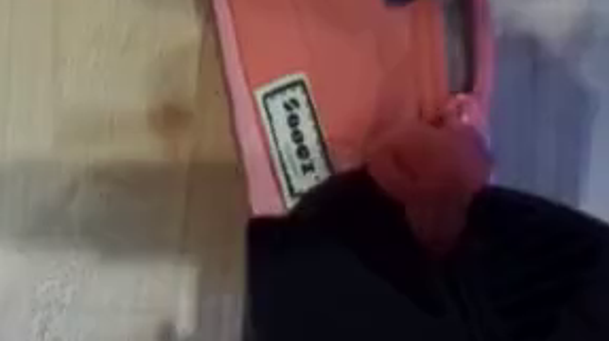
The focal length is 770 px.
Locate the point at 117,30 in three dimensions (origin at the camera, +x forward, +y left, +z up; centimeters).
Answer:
(26.4, 6.5, 4.9)

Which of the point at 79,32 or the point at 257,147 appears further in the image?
the point at 79,32

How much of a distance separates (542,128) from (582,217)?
115 mm

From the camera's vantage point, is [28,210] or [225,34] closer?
[225,34]

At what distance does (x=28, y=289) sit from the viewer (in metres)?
0.246

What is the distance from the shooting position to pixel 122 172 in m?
0.257

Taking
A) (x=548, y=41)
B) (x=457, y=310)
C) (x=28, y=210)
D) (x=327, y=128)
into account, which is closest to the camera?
(x=457, y=310)

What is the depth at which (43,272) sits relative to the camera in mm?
248

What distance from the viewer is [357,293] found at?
147 millimetres

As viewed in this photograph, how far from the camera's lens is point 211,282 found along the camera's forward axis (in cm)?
25.7

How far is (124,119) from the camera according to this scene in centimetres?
26.0

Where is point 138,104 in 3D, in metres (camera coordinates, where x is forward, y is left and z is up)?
(0.261, 0.057, 0.023)

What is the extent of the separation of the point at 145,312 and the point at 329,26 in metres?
0.115

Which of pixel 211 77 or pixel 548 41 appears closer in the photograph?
pixel 211 77

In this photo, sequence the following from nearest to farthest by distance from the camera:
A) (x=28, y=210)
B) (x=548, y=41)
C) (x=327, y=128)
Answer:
(x=327, y=128)
(x=28, y=210)
(x=548, y=41)

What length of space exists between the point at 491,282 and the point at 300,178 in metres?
0.065

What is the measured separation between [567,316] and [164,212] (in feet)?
0.479

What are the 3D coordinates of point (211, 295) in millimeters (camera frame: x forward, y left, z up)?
(256, 31, -41)

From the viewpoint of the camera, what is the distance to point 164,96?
263 mm

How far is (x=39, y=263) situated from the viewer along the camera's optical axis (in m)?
0.248

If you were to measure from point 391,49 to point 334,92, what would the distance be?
0.019 meters

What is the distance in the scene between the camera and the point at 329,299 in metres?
0.145

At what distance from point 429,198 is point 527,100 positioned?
12.1 centimetres
